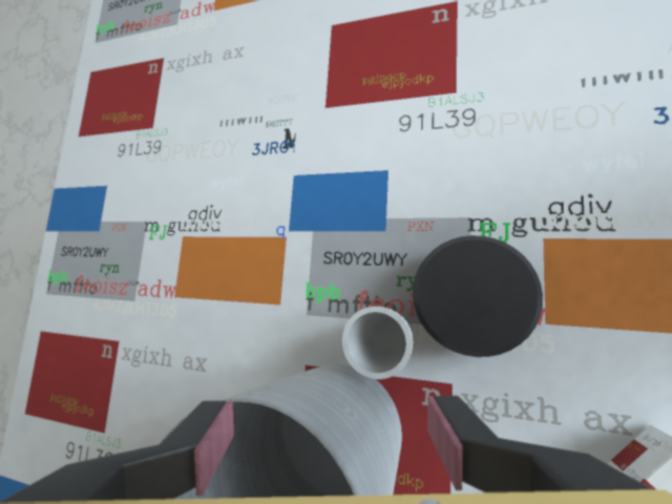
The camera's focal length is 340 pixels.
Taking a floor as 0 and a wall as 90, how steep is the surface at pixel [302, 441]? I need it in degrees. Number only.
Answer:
0
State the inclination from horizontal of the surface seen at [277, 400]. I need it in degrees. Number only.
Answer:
89
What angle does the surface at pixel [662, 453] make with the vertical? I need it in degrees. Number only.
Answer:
0
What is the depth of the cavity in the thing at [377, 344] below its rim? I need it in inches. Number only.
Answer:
2
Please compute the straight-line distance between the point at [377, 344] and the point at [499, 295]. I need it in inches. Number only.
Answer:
4
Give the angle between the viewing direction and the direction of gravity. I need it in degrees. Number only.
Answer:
20
